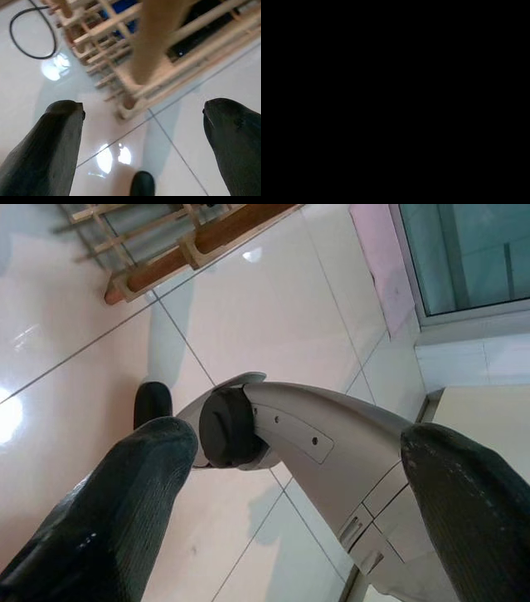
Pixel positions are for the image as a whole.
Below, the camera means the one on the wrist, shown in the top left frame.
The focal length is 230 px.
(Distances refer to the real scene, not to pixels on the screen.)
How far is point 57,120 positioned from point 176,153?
2.134ft

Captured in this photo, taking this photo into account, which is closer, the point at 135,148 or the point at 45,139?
the point at 45,139

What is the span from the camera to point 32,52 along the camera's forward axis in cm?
71.9

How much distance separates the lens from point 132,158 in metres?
0.68

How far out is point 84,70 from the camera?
0.72m

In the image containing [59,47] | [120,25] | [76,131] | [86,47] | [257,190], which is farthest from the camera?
[59,47]

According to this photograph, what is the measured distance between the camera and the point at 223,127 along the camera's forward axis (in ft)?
0.28

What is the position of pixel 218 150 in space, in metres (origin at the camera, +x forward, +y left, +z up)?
(0.091, -0.035, -0.021)

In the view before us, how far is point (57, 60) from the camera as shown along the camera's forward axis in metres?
0.72

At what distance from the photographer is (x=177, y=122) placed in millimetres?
703

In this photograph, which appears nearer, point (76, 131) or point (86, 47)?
point (76, 131)

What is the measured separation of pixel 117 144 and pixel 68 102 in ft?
1.99

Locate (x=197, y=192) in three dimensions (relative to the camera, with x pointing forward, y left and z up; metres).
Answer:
(0.665, -0.195, -0.276)

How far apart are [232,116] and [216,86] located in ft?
2.28

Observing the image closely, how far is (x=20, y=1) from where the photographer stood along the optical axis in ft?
2.44

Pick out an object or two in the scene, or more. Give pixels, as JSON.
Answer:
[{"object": "wooden wine rack", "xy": [142, 31]}]

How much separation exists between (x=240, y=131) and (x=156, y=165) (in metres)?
0.64

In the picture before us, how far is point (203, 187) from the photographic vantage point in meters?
0.67
